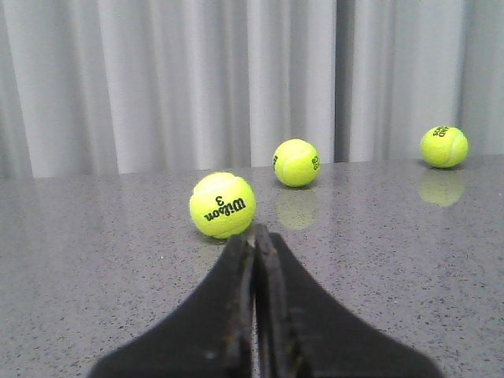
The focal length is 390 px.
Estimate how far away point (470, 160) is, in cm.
65.8
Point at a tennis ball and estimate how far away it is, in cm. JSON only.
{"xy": [223, 198], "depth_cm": 37.5}
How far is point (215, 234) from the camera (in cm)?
38.5
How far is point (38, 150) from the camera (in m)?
0.653
